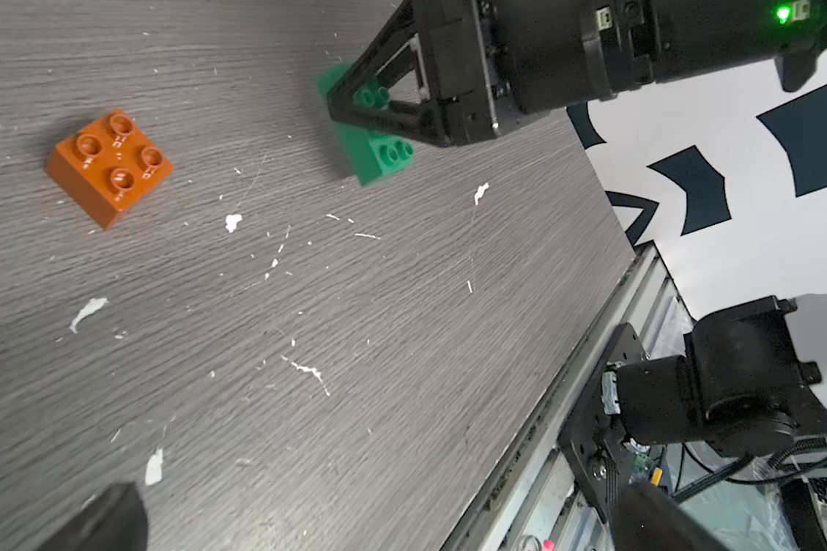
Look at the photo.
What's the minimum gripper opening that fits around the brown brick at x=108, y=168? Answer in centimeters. 3.6 cm.
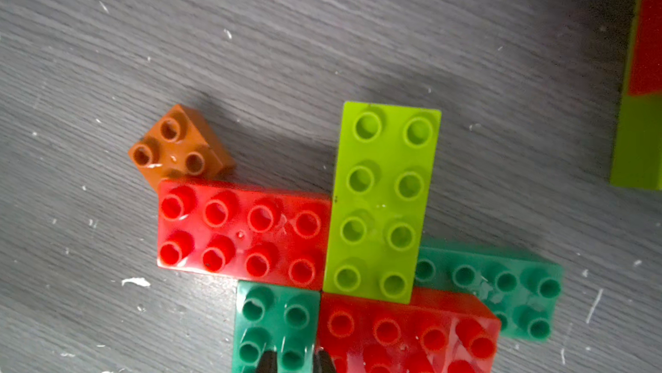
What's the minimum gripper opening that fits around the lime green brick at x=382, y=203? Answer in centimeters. 3.0 cm.
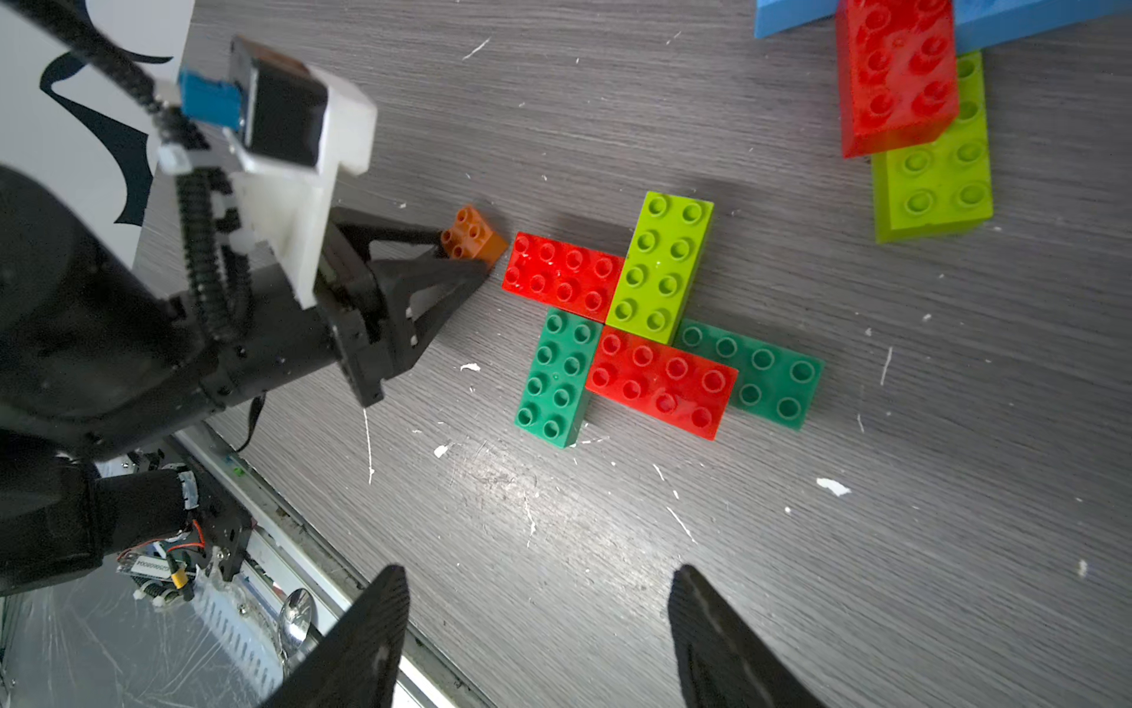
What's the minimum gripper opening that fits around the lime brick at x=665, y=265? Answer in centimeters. 3.2 cm.
